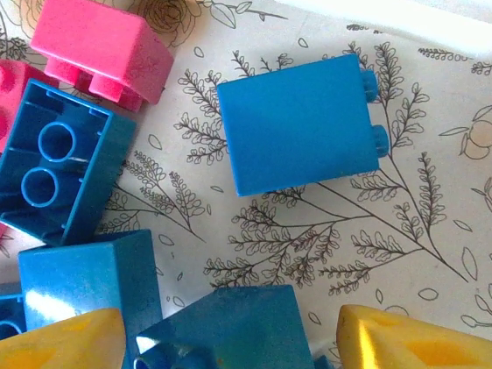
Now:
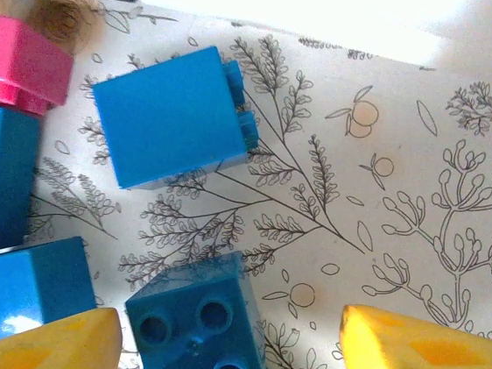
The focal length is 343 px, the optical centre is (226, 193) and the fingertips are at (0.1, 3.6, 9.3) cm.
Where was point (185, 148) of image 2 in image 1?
[312, 161]
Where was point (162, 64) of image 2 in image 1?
[293, 68]
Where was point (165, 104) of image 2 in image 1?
[295, 112]
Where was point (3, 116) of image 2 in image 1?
[112, 116]
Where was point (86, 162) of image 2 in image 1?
[179, 159]
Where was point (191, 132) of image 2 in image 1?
[320, 144]
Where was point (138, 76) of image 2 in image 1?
[268, 80]
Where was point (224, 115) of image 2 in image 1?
[358, 128]
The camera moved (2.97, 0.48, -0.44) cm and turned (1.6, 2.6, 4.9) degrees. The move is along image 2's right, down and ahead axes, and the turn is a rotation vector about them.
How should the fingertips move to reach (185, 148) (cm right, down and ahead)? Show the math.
In image 1: (312, 161)
Lens distortion: small
Without the rotation = (312, 161) rotated by (-1.6, -2.6, -4.9) degrees = (293, 164)
Parallax in x = 293 − 185 = 108 px
Pixels from centre = 293 − 226 = 67 px
Depth = (focal length × move right − pixels from centre × move ahead) / parallax = (343 × 2.97 − 67 × (-0.44)) / 108 = (1018.71 − (-29.48)) / 108 = 1048.19 / 108 = 9.7 cm
Right of the camera = (x − centre x) × depth / focal length = (185 − 226) × 9.7 / 343 = -1.2 cm
Down from the camera = (y − centre y) × depth / focal length = (148 − 193) × 9.7 / 343 = -1.3 cm
Offset = (right, down, depth) − fingertips = (-1.2, -1.3, 9.7) − (0.1, 3.6, 9.3) = (-1.3, -4.9, 0.4) cm
Would closing now pinch that exact spot? no
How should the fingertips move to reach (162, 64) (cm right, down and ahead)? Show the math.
In image 1: (293, 68)
Lens distortion: small
Without the rotation = (293, 68) rotated by (-1.6, -2.6, -4.9) degrees = (266, 75)
Parallax in x = 266 − 162 = 104 px
Pixels from centre = 266 − 226 = 40 px
Depth = (focal length × move right − pixels from centre × move ahead) / parallax = (343 × 2.97 − 40 × (-0.44)) / 104 = (1018.71 − (-17.6)) / 104 = 1036.31 / 104 = 10.0 cm
Right of the camera = (x − centre x) × depth / focal length = (162 − 226) × 10.0 / 343 = -1.9 cm
Down from the camera = (y − centre y) × depth / focal length = (64 − 193) × 10.0 / 343 = -3.8 cm
Offset = (right, down, depth) − fingertips = (-1.9, -3.8, 10.0) − (0.1, 3.6, 9.3) = (-2.0, -7.4, 0.7) cm
Would closing now pinch that exact spot? no
